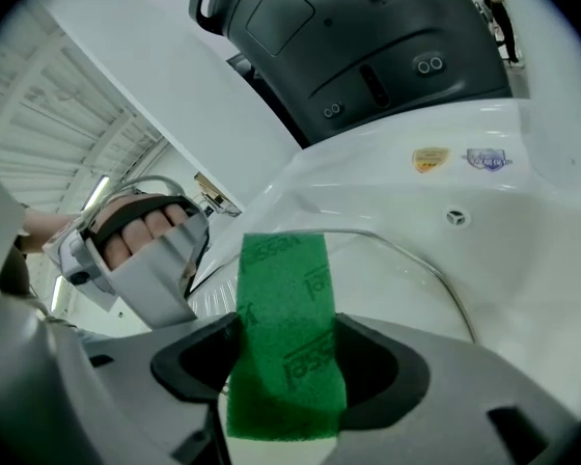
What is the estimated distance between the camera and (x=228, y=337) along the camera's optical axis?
0.07 m

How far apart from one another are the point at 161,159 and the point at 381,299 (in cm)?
391.8

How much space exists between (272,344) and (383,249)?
7.48 inches

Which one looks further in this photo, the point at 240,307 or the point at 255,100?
the point at 255,100

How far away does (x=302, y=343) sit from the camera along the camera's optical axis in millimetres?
81

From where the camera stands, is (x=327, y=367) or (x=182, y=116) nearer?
(x=327, y=367)

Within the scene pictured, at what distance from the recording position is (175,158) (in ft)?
8.33

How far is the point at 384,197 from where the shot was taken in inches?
6.40

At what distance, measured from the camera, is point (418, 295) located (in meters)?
0.16

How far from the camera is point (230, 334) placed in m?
0.07

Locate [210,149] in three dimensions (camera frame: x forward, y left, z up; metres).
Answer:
(0.326, 0.190, 0.199)

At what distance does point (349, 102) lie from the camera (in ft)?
0.93

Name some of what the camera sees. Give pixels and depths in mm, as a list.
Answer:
- green scouring sponge [286,319]: 86 mm

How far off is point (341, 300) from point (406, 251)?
0.354ft

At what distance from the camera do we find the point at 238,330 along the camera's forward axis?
0.259 ft

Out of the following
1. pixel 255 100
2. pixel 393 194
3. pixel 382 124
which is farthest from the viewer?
pixel 255 100

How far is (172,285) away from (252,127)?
415mm

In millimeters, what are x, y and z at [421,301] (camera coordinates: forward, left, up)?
(157, -170, -87)
